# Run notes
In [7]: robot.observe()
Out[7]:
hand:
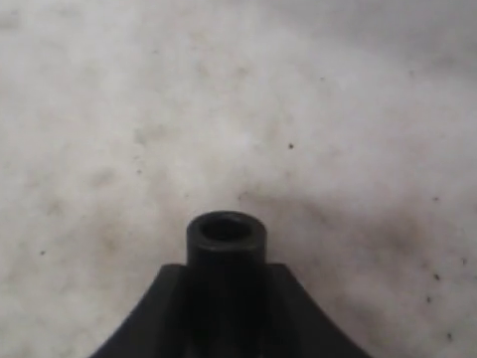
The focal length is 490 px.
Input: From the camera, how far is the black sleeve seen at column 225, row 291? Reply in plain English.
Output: Its depth is about 10.4 centimetres.
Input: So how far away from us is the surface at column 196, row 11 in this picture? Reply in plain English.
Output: Depth: 11.6 centimetres.
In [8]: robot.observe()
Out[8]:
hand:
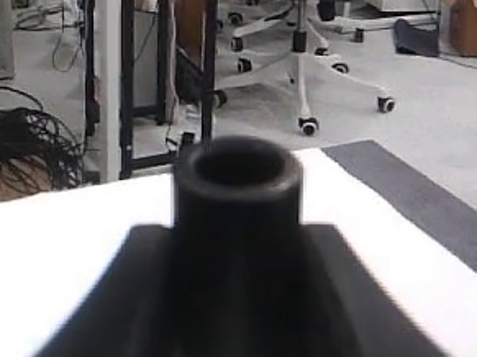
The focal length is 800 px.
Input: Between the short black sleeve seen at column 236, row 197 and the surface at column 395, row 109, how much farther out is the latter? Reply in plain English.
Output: About 284.9 centimetres further away.
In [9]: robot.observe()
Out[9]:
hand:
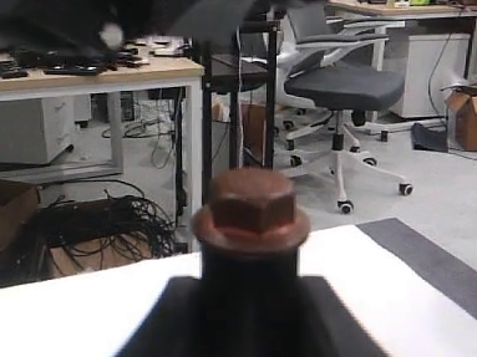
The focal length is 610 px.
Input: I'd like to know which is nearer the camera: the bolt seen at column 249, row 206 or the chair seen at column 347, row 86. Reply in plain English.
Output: The bolt is the nearer one.
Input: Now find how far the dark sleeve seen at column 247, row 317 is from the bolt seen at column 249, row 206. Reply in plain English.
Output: Around 2.0 centimetres.
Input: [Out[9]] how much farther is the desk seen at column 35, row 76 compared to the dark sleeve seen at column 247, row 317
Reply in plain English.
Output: Something like 158.5 centimetres.
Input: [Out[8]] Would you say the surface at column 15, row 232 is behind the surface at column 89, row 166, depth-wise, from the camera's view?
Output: No
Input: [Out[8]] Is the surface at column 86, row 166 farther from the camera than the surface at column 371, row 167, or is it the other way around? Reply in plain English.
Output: The surface at column 86, row 166 is deeper.
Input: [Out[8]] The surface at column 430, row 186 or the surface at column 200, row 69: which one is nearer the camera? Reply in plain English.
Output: The surface at column 430, row 186 is closest.
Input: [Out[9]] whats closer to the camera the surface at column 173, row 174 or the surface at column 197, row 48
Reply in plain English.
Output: Pretty sure it's the surface at column 197, row 48.
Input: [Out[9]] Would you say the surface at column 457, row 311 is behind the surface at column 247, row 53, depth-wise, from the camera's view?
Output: No
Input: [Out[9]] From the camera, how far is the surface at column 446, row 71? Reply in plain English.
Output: 366.5 centimetres or so.
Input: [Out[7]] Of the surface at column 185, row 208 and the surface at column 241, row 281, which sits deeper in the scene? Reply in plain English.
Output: I think the surface at column 185, row 208.
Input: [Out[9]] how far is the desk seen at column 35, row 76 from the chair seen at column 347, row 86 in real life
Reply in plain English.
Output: Around 143.3 centimetres, point to point.
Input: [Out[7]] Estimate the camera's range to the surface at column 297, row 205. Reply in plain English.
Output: The camera is 13.1 centimetres from the surface at column 297, row 205.
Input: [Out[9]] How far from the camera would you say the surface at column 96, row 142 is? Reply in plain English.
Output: I'd estimate 346.8 centimetres.
